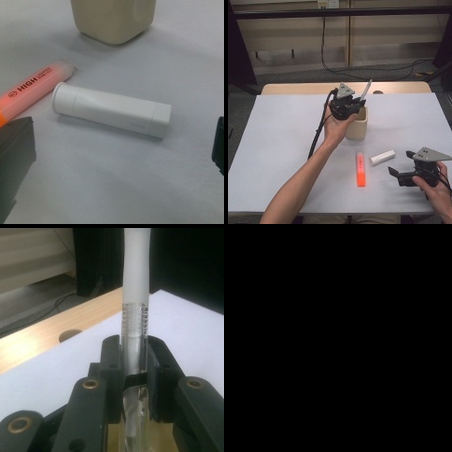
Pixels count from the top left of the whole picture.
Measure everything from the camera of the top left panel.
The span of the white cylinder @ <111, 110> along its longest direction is nine centimetres.
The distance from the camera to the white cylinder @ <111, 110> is fifteen centimetres.
